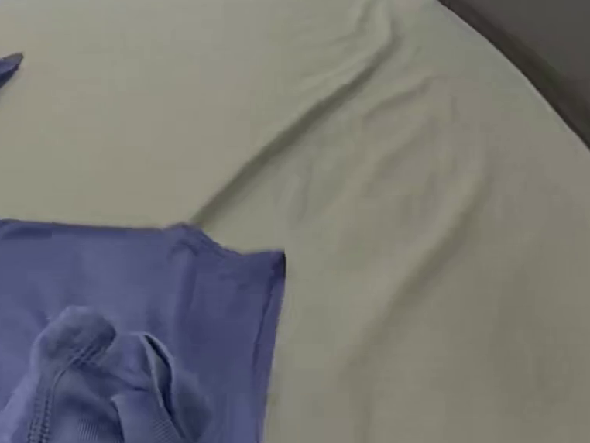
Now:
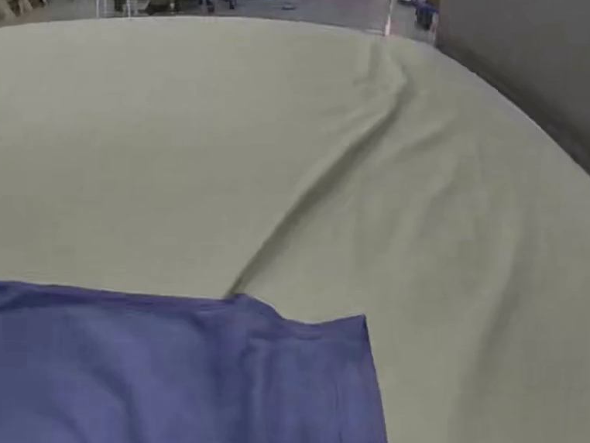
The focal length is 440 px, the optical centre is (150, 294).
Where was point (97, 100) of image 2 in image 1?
[90, 67]
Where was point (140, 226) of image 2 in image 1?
[113, 185]
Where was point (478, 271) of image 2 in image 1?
[420, 221]
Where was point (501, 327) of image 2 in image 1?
[433, 273]
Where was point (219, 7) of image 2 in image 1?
out of view
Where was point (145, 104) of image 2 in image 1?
[132, 70]
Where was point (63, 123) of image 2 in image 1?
[58, 92]
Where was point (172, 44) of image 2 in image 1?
[167, 6]
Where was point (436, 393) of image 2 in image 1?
[352, 327]
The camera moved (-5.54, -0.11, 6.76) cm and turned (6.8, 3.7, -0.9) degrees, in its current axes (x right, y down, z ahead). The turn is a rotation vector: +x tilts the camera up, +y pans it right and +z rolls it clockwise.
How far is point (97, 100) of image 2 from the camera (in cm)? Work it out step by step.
Same point in image 1: (90, 67)
Lens distortion: too large to triangulate
Depth by eye ≈ 60.0 cm
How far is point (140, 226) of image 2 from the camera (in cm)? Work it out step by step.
Same point in image 1: (113, 185)
Lens distortion: small
Corrected for the turn = (113, 185) rotated by (-6.8, -3.7, 0.9) degrees = (87, 238)
Shift in x = 87 − 140 = -53 px
Pixels from centre = 87 − 150 = -63 px
Depth = (focal length × move right − pixels from centre × move ahead) / shift = (440 × (-5.54) − (-63) × 6.76) / (-53) = (-2437.6 − (-425.88)) / (-53) = -2011.72 / (-53) = 38.0 cm
